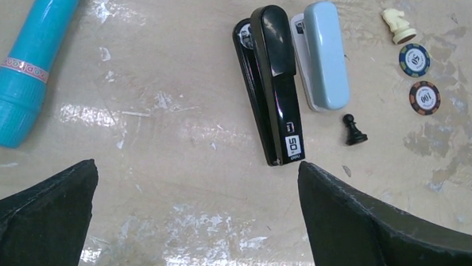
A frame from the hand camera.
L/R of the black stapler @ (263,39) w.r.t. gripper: right
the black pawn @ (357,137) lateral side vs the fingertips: right
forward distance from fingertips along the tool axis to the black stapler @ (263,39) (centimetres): 16
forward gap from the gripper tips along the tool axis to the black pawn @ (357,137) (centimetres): 13
